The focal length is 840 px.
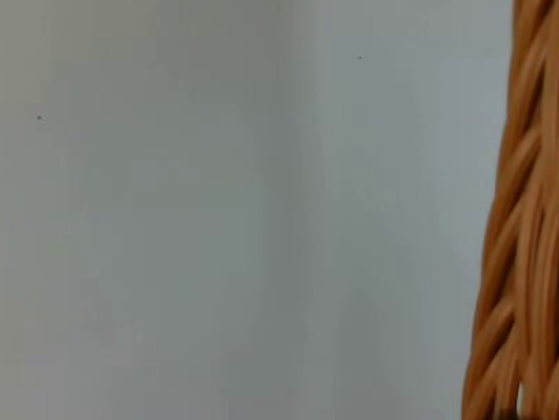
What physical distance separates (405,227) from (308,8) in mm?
109

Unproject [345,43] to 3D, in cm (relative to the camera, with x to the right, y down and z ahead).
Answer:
(2.7, -6.8, 35.2)

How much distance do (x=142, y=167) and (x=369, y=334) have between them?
138 mm

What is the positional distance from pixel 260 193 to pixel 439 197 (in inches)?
3.73

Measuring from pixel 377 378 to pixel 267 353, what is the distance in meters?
0.064

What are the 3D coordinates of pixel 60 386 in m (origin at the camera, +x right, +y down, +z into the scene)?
(-0.083, 0.067, 0.312)

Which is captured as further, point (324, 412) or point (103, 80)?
point (324, 412)

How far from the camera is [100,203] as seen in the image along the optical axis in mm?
308

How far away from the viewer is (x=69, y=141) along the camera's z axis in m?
0.299

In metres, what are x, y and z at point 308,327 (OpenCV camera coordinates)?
(0.013, 0.052, 0.367)

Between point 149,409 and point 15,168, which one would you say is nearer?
point 15,168

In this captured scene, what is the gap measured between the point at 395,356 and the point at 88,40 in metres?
0.203

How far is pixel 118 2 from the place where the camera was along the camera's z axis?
0.299m

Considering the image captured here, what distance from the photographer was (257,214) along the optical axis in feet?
1.128

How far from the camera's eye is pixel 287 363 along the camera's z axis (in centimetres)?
36.4

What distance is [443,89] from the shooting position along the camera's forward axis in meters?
0.382

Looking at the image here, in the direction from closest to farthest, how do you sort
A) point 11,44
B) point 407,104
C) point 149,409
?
point 11,44, point 149,409, point 407,104

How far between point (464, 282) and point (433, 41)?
11.5 cm

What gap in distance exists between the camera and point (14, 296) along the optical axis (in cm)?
29.7

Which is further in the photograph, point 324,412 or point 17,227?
point 324,412

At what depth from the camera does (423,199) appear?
15.25 inches

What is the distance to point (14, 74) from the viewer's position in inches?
11.22

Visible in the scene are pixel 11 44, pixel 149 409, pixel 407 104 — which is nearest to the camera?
pixel 11 44
